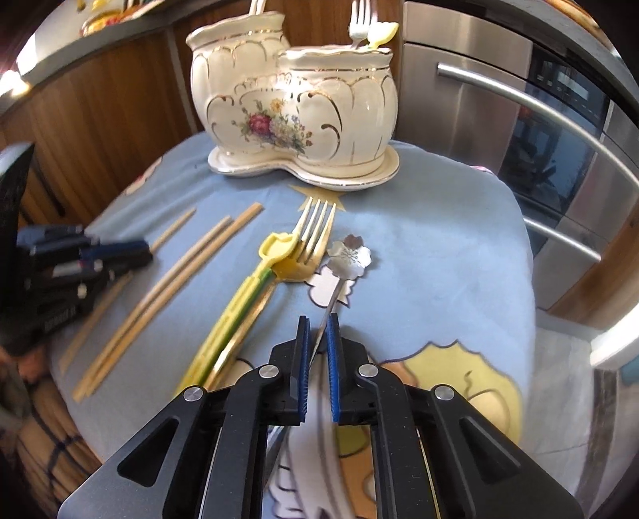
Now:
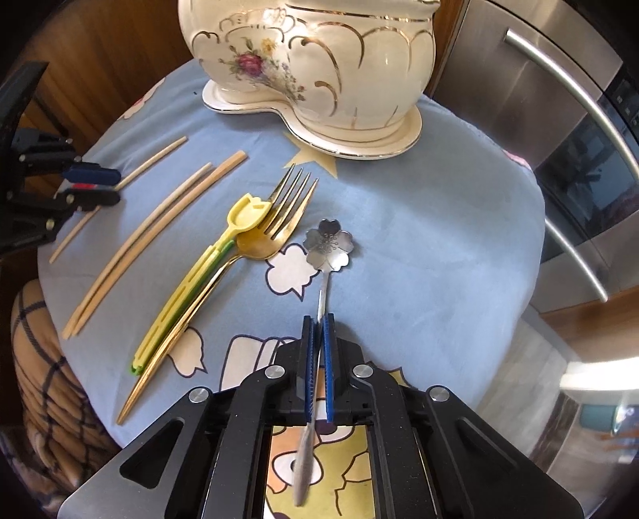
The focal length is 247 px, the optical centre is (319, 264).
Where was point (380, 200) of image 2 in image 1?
[387, 218]
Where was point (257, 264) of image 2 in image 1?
[298, 286]
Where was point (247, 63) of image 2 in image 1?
[256, 123]
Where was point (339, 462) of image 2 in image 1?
hidden
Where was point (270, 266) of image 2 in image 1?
[311, 286]
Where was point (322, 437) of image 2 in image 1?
hidden
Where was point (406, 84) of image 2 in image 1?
[384, 118]
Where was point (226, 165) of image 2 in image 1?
[245, 215]
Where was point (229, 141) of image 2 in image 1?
[242, 198]
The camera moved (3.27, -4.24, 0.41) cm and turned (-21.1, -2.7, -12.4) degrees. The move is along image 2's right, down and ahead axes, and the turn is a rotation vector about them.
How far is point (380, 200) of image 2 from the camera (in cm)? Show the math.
Match in image 1: (387, 218)
Lens distortion: small
Corrected for the turn = (387, 218) rotated by (21.1, 2.7, 12.4) degrees = (431, 132)
Shift in y = 132 - 200 = -68 px
Pixels from centre = 132 - 264 = -132 px
Depth = (focal length * move down - pixels from centre * move ahead) / shift = (247 * (-4.24) - (-132) * 0.41) / (-68) = (-1047.28 - (-54.12)) / (-68) = -993.16 / (-68) = 14.6 cm
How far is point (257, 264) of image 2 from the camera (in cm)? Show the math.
Match in image 1: (298, 286)
Lens distortion: small
Corrected for the turn = (298, 286) rotated by (21.1, 2.7, 12.4) degrees = (315, 190)
Shift in y = 190 - 264 = -74 px
Pixels from centre = 190 - 264 = -74 px
Depth = (focal length * move down - pixels from centre * move ahead) / shift = (247 * (-4.24) - (-74) * 0.41) / (-74) = (-1047.28 - (-30.34)) / (-74) = -1016.94 / (-74) = 13.7 cm
